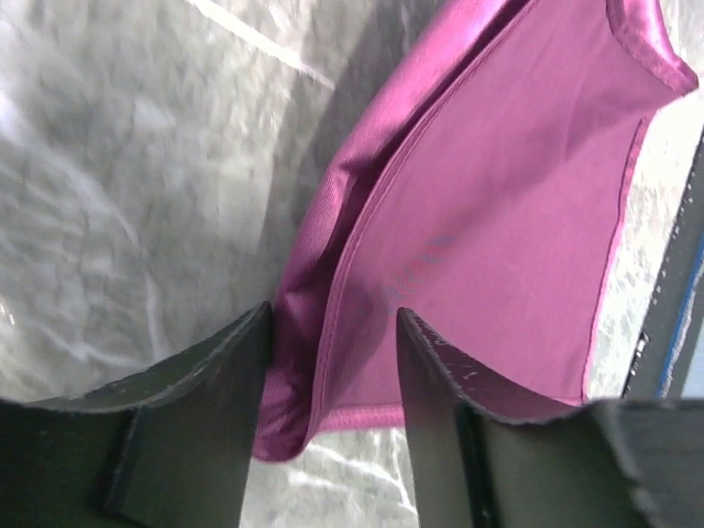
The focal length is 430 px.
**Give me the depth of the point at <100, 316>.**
125 millimeters

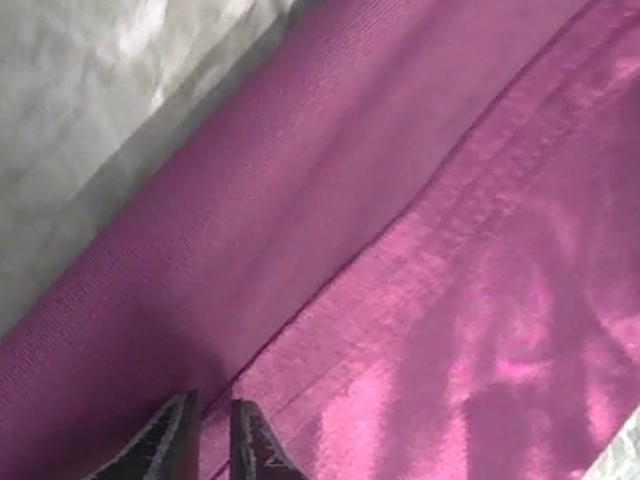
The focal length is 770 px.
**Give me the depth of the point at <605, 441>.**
248 millimeters

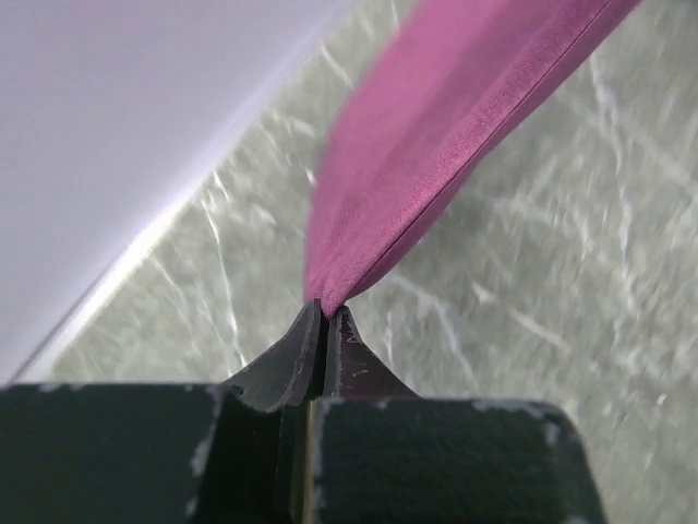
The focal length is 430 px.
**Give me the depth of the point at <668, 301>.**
360 millimeters

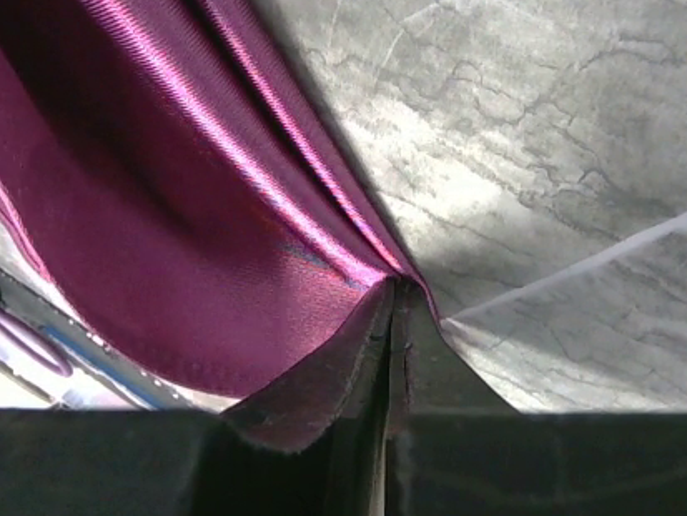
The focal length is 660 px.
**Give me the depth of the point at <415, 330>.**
111 millimeters

